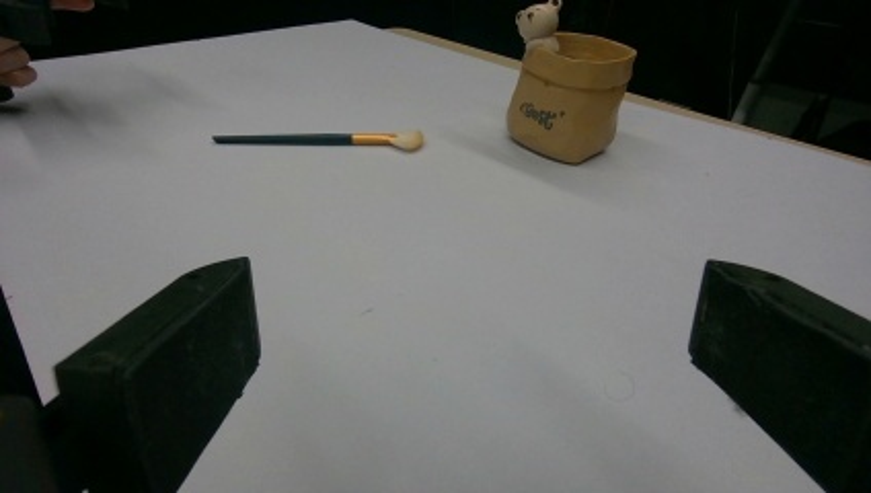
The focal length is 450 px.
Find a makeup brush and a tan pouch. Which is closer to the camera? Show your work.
Makeup brush: pixel (407, 140), depth ≈ 34.7 cm
Tan pouch: pixel (572, 81), depth ≈ 30.3 cm
Comparison: 30.3 < 34.7
Answer: tan pouch
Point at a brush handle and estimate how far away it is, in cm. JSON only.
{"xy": [292, 138], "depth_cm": 35.2}
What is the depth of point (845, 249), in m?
0.268
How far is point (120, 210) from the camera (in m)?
0.271
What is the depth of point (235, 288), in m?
0.079
